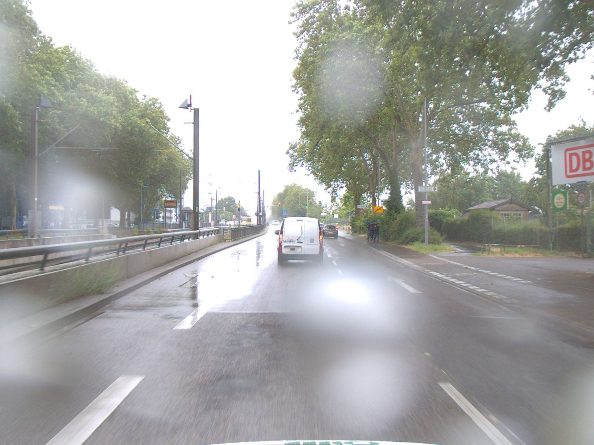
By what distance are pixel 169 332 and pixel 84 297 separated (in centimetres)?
341

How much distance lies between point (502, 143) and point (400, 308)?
3749 cm

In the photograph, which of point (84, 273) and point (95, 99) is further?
point (95, 99)

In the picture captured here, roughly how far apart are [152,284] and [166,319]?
17.6 feet

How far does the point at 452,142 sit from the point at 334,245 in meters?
24.8

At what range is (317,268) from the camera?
21755mm

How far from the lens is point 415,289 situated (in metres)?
14.6

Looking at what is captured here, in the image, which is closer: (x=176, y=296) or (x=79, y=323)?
(x=79, y=323)

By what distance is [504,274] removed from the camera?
18.6 meters

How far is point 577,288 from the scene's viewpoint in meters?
14.3

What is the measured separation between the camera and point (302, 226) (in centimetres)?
2187

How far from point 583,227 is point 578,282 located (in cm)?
1426

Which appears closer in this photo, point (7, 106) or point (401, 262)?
point (401, 262)

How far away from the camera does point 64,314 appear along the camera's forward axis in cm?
891

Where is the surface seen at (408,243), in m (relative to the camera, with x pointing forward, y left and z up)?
(40.77, -7.59, -1.34)

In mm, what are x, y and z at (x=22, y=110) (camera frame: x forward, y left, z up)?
(44054, 20151, 7865)

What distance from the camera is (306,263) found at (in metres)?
21.8

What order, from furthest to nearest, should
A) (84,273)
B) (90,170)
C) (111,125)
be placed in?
(90,170) → (111,125) → (84,273)

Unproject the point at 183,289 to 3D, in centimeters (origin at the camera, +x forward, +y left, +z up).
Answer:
(1344, 253, -144)

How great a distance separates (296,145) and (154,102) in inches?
743

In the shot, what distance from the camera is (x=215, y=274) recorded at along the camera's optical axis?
17085mm

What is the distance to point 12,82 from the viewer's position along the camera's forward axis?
43118 mm

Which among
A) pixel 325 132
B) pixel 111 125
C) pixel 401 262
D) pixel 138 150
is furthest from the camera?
pixel 138 150
